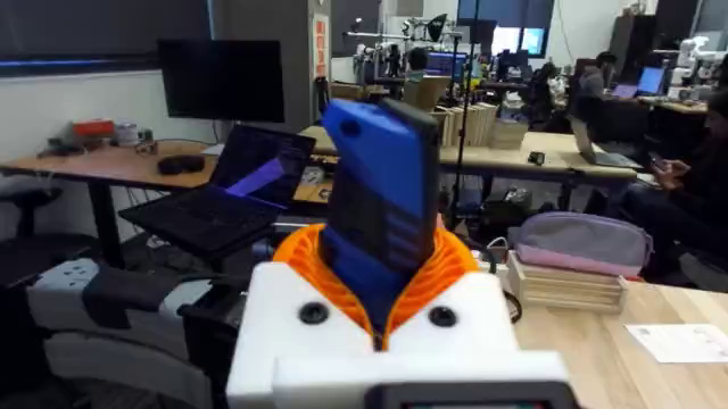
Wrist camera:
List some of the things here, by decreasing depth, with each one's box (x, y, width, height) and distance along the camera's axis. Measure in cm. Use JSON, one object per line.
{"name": "black office chair", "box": [522, 62, 33, 69], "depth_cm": 471.2}
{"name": "silver laptop", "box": [612, 84, 26, 15], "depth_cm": 456.2}
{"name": "black monitor", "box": [638, 67, 27, 27], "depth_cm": 436.3}
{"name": "silver laptop", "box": [569, 116, 73, 53], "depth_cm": 196.0}
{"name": "red box", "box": [72, 119, 43, 17], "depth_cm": 190.3}
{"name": "black monitor", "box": [158, 40, 126, 83], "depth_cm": 179.9}
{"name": "black headphones", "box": [157, 155, 48, 20], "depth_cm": 157.3}
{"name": "black office chair", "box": [0, 187, 98, 99], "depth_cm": 150.4}
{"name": "black laptop", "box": [119, 125, 196, 129], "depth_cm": 110.9}
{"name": "wooden tray", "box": [507, 251, 120, 63], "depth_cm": 71.9}
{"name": "white paper sheet", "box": [626, 324, 102, 40], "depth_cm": 67.4}

